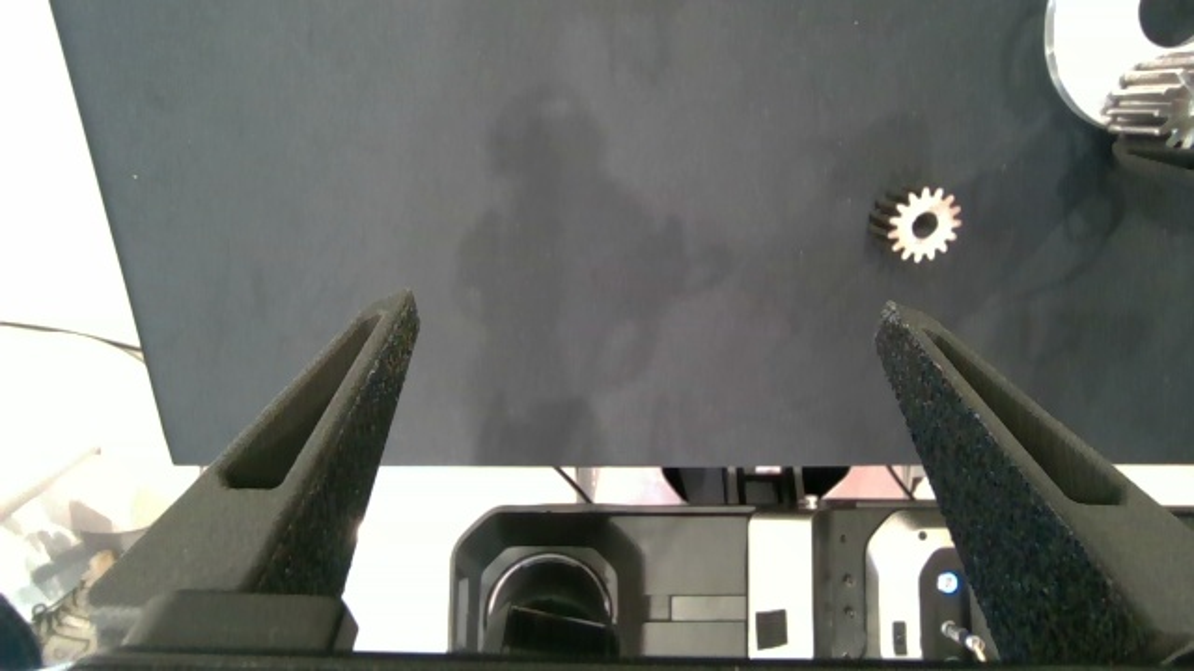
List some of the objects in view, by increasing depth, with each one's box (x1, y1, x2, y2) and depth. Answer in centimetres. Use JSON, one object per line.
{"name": "silver metal gear part", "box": [1104, 50, 1194, 149], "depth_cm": 32.4}
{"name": "small metal gear", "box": [871, 186, 963, 263], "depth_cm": 35.1}

